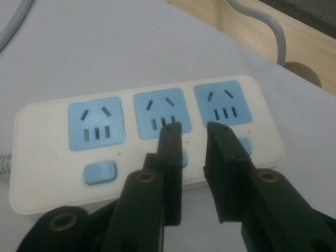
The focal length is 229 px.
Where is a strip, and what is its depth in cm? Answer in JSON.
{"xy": [127, 142], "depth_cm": 14.0}
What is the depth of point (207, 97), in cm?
15.6
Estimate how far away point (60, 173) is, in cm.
13.0
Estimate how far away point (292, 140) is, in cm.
18.1
